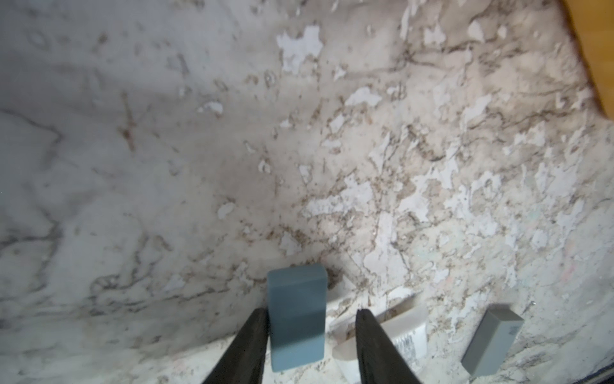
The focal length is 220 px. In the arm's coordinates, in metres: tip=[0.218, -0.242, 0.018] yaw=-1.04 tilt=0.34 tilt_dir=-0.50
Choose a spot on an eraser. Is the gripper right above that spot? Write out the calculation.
Eraser: at (296, 319)
Spot straight below the gripper: (310, 317)
Error right in the image ≈ -0.006 m
Error up in the image ≈ 0.004 m
Image right, in the arm's axes = (cos(yaw), sin(yaw)) = (cos(-1.04), sin(-1.04)) = (0.506, -0.862)
Image up, in the arm's axes = (-sin(yaw), cos(yaw)) = (0.862, 0.506)
Move = error right × image right + error up × image up = -0.006 × (0.506, -0.862) + 0.004 × (0.862, 0.506) = (0.000, 0.007) m
Goal = tip + move = (0.218, -0.242) + (0.000, 0.007) = (0.218, -0.235) m
Length of the move = √(0.000² + 0.007²) = 0.007 m
Lined up (within 0.02 m)? 0.007 < 0.02, so yes
